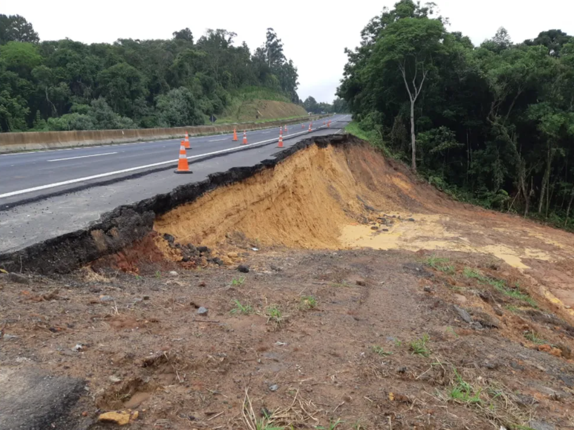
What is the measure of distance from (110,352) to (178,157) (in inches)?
416

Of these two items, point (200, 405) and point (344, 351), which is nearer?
point (200, 405)

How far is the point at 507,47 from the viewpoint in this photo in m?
28.9

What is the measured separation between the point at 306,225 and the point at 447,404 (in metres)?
9.95

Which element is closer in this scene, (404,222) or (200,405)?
(200,405)

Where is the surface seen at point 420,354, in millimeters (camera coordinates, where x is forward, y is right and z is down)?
(3523, 1127, 1183)

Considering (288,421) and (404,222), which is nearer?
(288,421)

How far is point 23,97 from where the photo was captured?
2855 cm

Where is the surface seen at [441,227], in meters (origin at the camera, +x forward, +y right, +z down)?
(15.93, 5.90, 0.50)

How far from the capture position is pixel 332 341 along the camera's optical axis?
3562 millimetres

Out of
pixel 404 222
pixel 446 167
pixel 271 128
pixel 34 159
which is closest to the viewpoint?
pixel 34 159

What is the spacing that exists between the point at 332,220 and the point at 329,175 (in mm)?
3313

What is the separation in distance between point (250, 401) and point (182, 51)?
2139 inches

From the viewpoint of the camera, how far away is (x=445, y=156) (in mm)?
25203

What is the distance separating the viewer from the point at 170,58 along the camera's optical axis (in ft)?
144

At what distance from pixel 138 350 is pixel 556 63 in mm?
23190

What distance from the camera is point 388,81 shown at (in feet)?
83.4

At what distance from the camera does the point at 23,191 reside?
679cm

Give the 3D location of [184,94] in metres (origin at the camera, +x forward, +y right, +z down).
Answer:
(39.78, -9.77, -11.52)

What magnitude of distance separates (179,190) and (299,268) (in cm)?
249

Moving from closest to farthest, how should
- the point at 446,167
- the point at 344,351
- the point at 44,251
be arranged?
the point at 344,351 < the point at 44,251 < the point at 446,167

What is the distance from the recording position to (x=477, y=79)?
22.0 m

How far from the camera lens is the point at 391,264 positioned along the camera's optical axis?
8.58m
